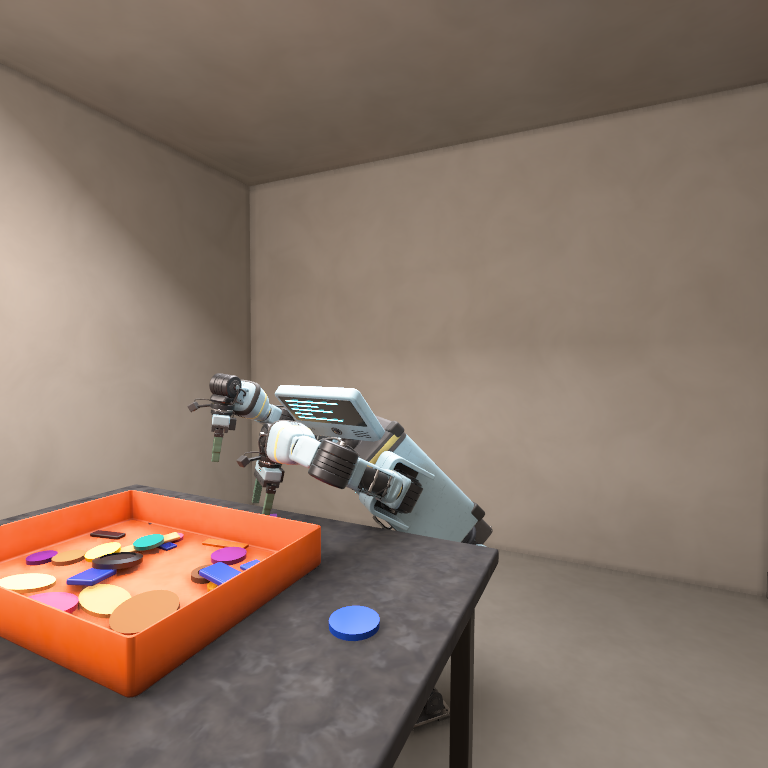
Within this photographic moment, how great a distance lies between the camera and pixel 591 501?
8.900ft

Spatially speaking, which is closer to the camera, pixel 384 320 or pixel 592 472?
pixel 592 472

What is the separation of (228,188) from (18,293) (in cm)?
172.6

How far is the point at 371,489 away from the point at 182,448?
7.984 ft

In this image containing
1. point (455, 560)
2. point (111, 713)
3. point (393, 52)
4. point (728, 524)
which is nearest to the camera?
point (111, 713)

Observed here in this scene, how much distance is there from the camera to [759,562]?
7.814 ft

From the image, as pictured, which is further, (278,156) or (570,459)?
(278,156)

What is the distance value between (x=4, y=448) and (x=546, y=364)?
9.541 ft

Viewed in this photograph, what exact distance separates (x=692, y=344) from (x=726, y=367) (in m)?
0.196

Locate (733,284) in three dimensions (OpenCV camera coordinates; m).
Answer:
(1.807, -0.514, 2.377)

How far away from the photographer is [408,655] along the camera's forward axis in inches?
28.97

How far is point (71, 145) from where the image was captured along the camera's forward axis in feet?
8.082

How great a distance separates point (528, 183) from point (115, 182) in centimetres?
244.8

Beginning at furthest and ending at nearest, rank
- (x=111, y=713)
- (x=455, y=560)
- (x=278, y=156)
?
1. (x=278, y=156)
2. (x=455, y=560)
3. (x=111, y=713)

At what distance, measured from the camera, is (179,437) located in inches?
123.93

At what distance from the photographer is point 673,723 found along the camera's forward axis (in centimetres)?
154.3

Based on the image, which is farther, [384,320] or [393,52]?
[384,320]

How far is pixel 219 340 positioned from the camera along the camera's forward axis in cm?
345.2

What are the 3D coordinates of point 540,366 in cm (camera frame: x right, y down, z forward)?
(95.4, -10.7, 280.2)

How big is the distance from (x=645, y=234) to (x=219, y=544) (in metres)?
2.619

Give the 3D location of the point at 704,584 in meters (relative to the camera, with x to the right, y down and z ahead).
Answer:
(1.735, 1.086, 2.489)

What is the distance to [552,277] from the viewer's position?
2750 millimetres

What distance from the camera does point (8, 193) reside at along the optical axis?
2.210m
